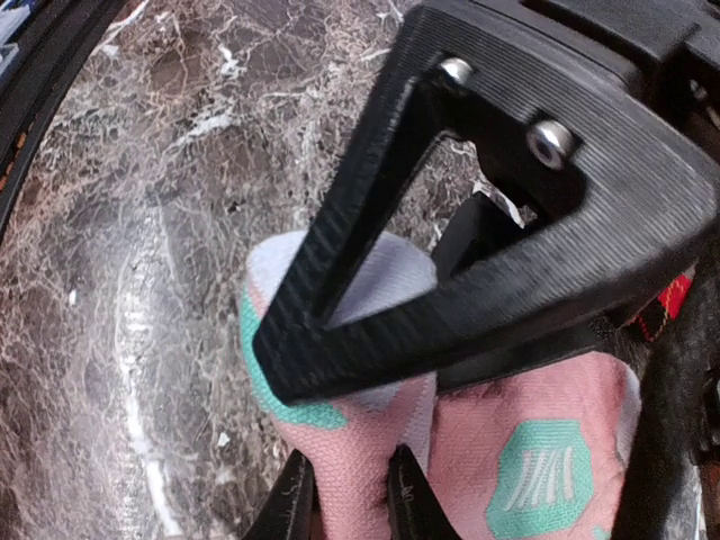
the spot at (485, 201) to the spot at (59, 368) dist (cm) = 15
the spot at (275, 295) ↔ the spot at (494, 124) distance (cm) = 5
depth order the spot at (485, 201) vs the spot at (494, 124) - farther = spot at (485, 201)
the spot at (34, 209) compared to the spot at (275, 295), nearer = spot at (275, 295)
